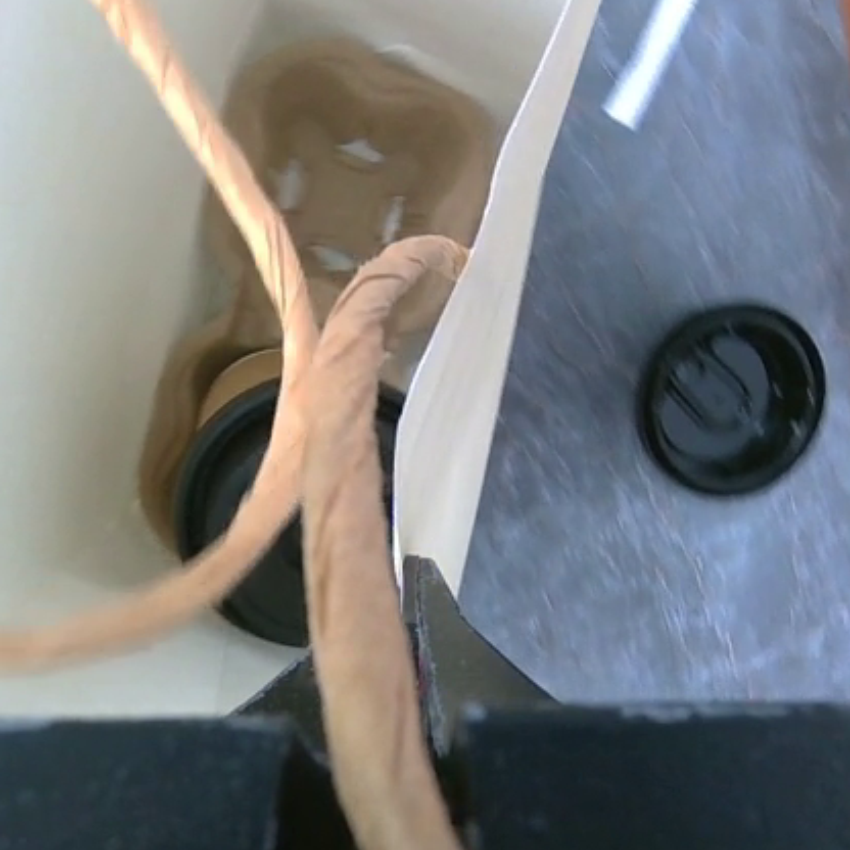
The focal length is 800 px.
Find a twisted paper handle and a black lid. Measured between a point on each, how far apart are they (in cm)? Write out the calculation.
Twisted paper handle: pixel (340, 583), depth ≈ 7.6 cm
Black lid: pixel (730, 401), depth ≈ 37.8 cm
Offset in the image plane ≈ 16.2 cm
Depth offset = 37.8 − 7.6 = 30.2 cm
Straight-line distance = √(offset in the image plane² + depth offset²) = √(16.2² + 30.2²) = 34.3 cm
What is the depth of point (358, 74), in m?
0.324
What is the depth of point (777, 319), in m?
0.355
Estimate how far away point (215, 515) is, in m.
0.257
